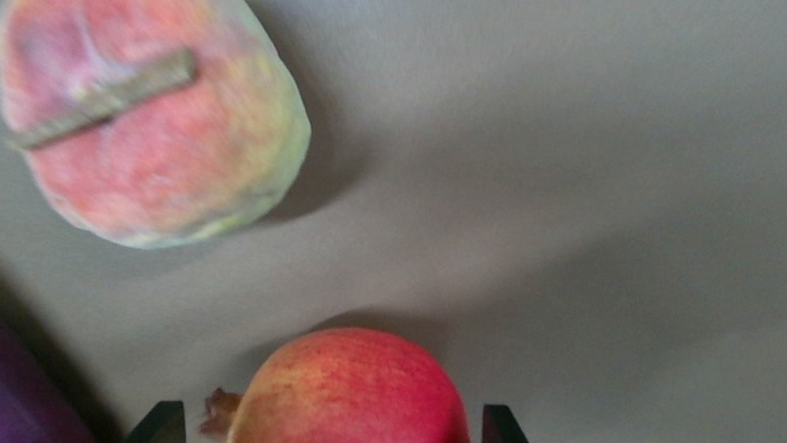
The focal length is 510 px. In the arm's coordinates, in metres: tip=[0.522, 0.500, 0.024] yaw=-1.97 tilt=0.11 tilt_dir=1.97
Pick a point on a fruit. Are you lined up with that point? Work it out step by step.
Fruit: pixel (346, 435)
Spot straight below the gripper: (337, 416)
Error right in the image ≈ 0.007 m
Error up in the image ≈ 0.014 m (measured in the arm's xy plane; from this camera angle, the point appears below the landing spot)
Image right, in the arm's axes = (cos(yaw), sin(yaw)) = (cos(-1.97), sin(-1.97)) = (-0.389, -0.921)
Image up, in the arm's axes = (-sin(yaw), cos(yaw)) = (0.921, -0.389)
Move = error right × image right + error up × image up = 0.007 × (-0.389, -0.921) + 0.014 × (0.921, -0.389) = (0.010, -0.012) m
New position = tip + move = (0.522, 0.500) + (0.010, -0.012) = (0.532, 0.488) m
Distance to move = √(0.010² + (-0.012)²) = 0.016 m
Lined up (within 0.02 m)? 0.016 < 0.02, so yes
